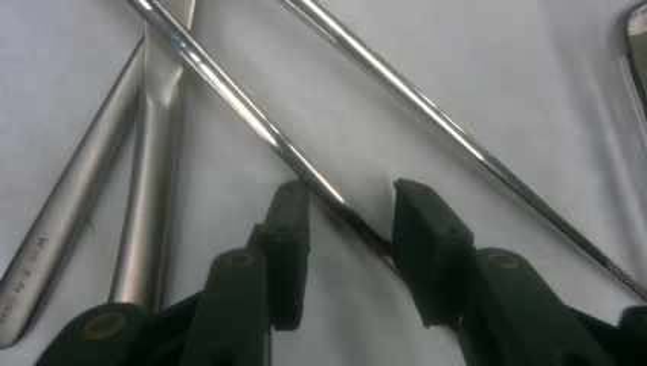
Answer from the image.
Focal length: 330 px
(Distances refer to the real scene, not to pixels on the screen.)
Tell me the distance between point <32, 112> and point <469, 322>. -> 13.2 centimetres.
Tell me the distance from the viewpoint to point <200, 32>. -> 10.3 centimetres.
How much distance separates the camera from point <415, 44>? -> 11.1 centimetres.
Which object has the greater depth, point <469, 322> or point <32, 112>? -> Point <32, 112>.
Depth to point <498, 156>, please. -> 11.7 centimetres.
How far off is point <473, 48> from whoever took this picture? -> 11.3 centimetres.
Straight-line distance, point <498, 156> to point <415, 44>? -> 4.8 centimetres.
